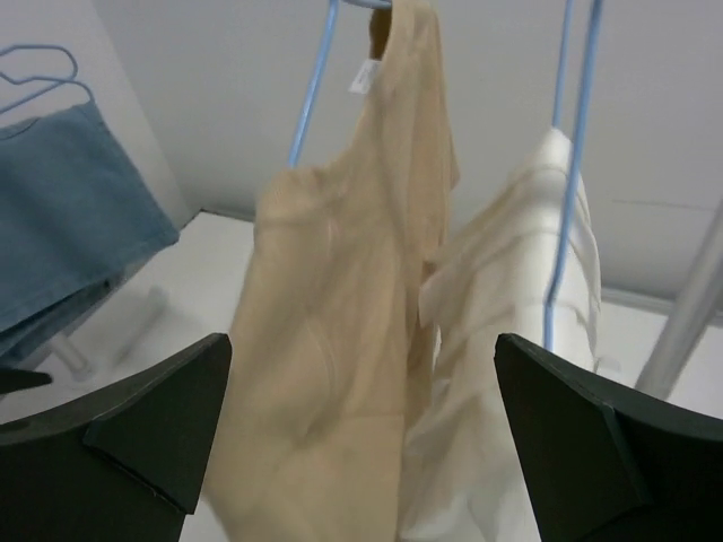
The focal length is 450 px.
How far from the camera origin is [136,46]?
82.4 cm

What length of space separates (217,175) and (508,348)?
951 mm

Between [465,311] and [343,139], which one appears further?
[343,139]

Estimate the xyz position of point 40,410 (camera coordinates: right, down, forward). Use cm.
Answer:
(-48.8, 19.8, 65.1)

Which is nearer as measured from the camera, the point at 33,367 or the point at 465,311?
the point at 465,311

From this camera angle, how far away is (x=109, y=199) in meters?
0.500

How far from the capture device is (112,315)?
0.776 m

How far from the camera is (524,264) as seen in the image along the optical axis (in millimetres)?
250

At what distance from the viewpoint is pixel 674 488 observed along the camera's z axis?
0.205ft

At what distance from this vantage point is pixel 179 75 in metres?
0.831

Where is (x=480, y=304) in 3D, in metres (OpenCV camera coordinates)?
(0.067, 0.017, 0.269)

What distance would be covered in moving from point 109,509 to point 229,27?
2.650ft

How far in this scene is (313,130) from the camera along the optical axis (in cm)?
79.5

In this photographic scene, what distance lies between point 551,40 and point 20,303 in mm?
683

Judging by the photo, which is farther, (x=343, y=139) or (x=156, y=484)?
(x=343, y=139)

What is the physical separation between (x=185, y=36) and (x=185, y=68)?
0.060 m

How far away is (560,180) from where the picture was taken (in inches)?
10.58

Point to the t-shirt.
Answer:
(340,340)
